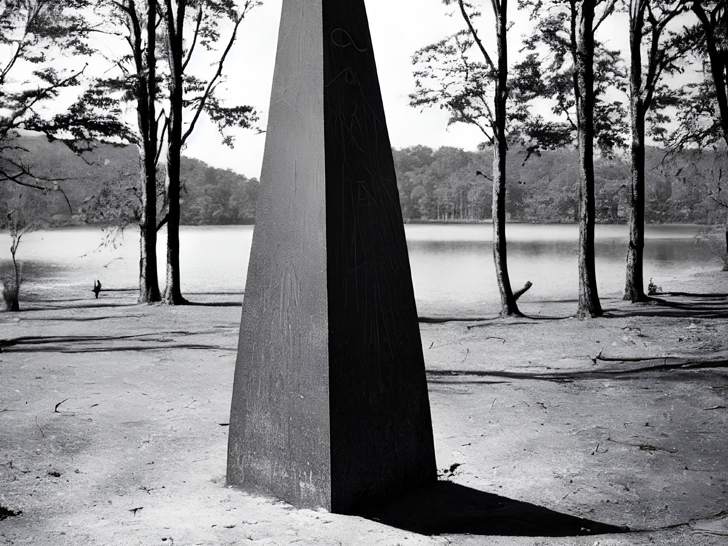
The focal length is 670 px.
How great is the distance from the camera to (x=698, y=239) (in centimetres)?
2634

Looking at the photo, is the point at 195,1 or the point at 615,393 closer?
the point at 615,393

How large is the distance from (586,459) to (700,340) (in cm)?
567

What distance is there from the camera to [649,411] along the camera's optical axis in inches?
271

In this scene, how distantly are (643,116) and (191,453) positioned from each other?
475 inches

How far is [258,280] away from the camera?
14.4 feet

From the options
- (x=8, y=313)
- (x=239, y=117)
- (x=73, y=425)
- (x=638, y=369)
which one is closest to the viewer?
(x=73, y=425)

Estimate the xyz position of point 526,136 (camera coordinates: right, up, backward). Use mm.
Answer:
(4025, 3385, -16512)

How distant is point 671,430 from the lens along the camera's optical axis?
6.23 m

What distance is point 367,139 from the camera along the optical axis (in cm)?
434

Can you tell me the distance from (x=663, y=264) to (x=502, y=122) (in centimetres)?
1796

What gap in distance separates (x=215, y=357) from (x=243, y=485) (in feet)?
19.1

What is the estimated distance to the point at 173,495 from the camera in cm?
448

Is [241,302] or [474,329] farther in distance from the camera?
[241,302]

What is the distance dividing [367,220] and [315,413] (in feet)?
4.11

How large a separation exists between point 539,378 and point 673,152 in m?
16.3

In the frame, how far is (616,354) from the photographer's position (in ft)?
32.0

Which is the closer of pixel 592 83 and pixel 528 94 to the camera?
pixel 592 83

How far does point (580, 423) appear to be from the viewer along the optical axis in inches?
259

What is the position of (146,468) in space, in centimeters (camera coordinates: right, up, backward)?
(-169, -151, -518)

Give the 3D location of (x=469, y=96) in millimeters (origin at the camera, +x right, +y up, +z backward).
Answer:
(2358, 3962, -14942)

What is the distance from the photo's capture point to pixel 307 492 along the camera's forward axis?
3.98 meters

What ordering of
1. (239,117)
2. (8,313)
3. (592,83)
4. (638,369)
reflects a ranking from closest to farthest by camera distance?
(638,369), (592,83), (8,313), (239,117)
